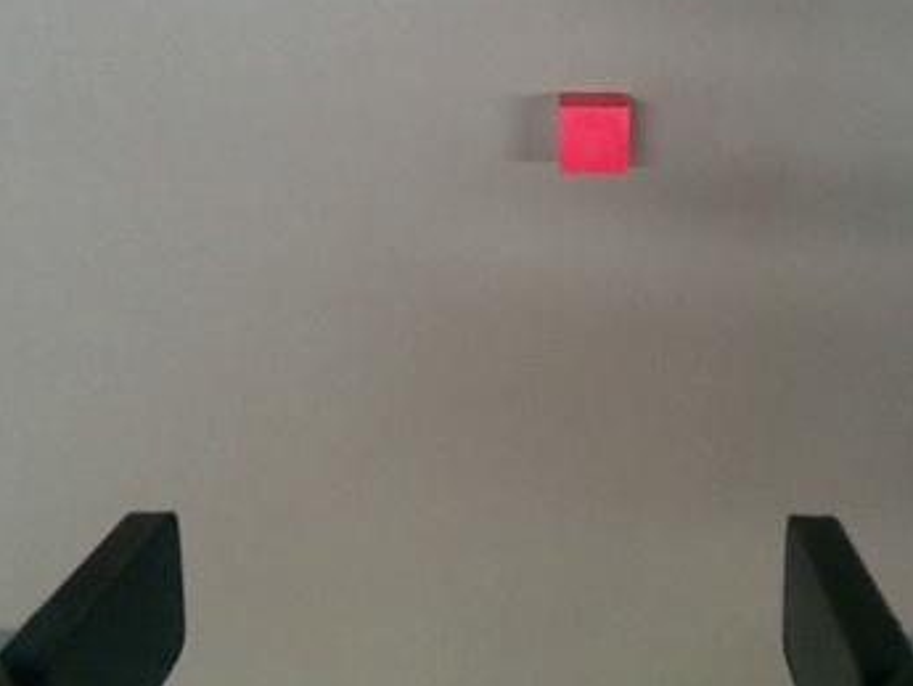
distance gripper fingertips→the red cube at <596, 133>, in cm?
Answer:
37.0 cm
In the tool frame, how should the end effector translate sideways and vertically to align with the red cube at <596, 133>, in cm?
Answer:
right by 3.3 cm, then up by 6.1 cm
